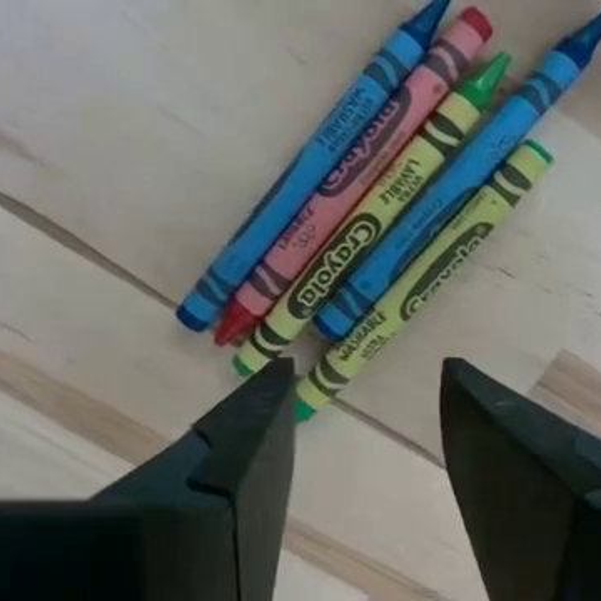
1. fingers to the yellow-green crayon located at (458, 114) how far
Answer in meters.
approx. 0.060 m
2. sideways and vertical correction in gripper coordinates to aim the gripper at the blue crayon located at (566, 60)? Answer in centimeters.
3.9 cm right, 6.2 cm up
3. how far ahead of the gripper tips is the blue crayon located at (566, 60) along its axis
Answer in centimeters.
approx. 2.7 cm
